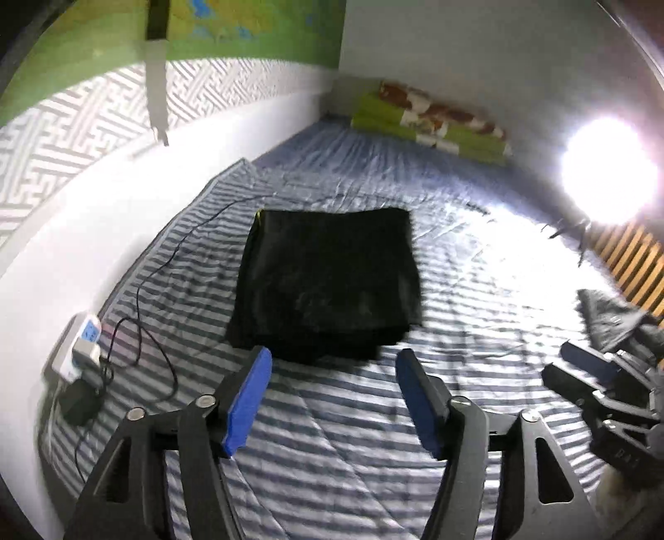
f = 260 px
Let me check the distance from the spot at pixel [533, 228] to the spot at pixel [316, 119].
A) 76.6cm
B) 46.0cm
C) 27.6cm
D) 127.4cm
D

closer one? the spot at pixel [533, 228] / the spot at pixel [316, 119]
A) the spot at pixel [316, 119]
B) the spot at pixel [533, 228]
B

Camera-to-spot at pixel [395, 293] range?
A) 14.8cm
B) 31.0cm
B

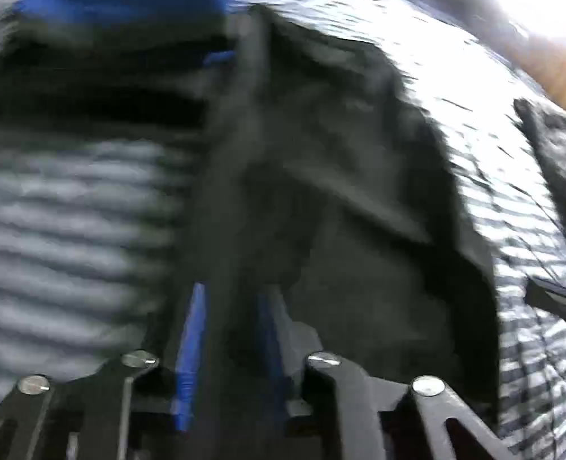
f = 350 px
Let me check the distance from the spot at pixel [300, 252] to the spot at pixel [333, 396].
A) 16.6cm
B) 8.1cm
A

closer one? the spot at pixel [333, 396] / the spot at pixel [473, 236]
A) the spot at pixel [473, 236]
B) the spot at pixel [333, 396]
B

Camera-to-spot at pixel [299, 235] range?
A) 46.6cm
B) 24.2cm
C) 6.5cm
D) 12.6cm
B

